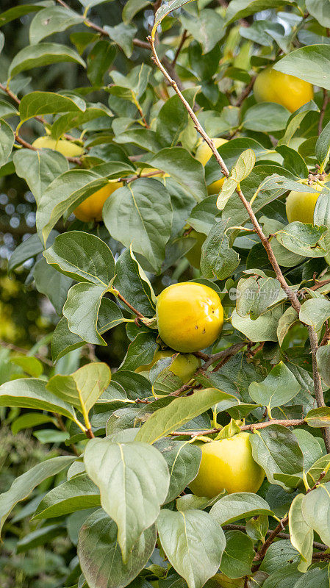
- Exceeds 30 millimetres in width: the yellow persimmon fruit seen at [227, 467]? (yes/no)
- Yes
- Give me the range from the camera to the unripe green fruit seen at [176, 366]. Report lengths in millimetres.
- 847 millimetres from the camera.
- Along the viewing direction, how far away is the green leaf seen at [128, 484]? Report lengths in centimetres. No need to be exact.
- It's 60 centimetres away.
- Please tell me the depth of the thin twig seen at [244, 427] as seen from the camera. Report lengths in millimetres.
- That's 755 millimetres.
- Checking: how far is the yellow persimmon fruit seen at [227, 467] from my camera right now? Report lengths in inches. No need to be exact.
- I'd estimate 29 inches.
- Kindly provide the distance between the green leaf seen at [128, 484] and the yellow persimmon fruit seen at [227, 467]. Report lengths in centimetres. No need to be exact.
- Estimated: 16 centimetres.
